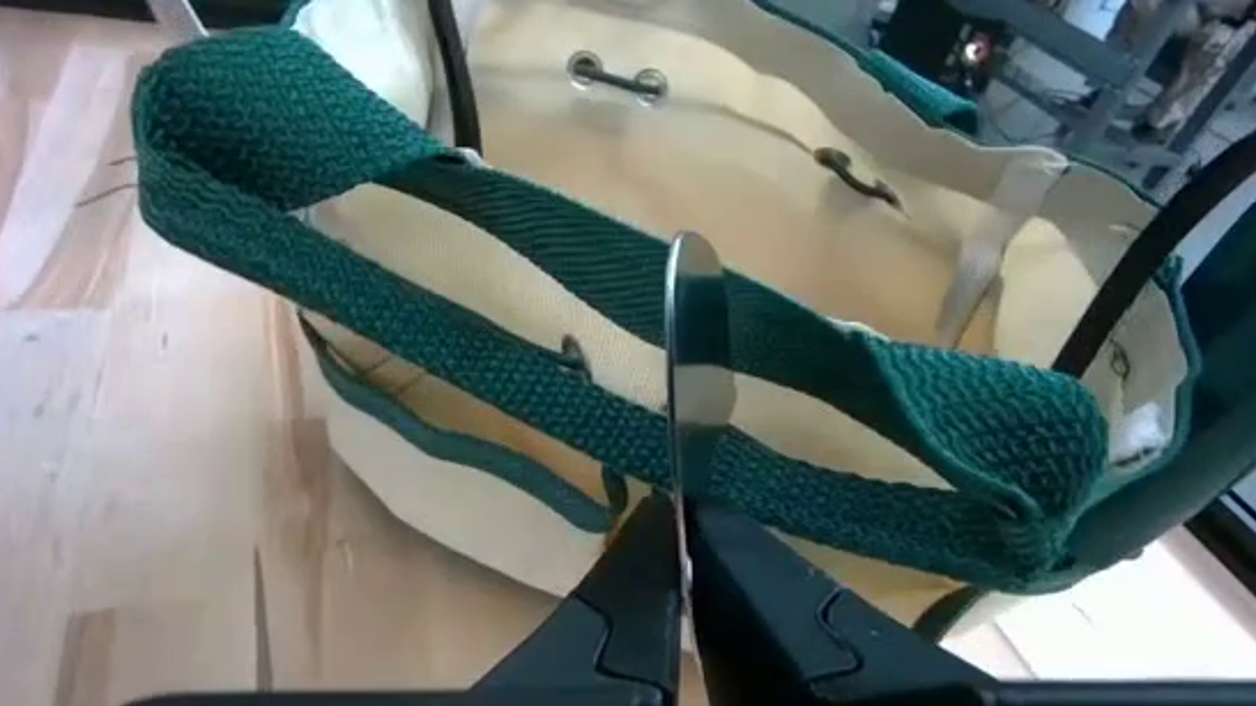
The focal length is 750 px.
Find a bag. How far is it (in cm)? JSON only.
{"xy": [679, 116], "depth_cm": 21.1}
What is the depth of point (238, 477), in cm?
23.1
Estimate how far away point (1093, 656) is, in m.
0.26
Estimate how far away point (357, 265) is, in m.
0.11
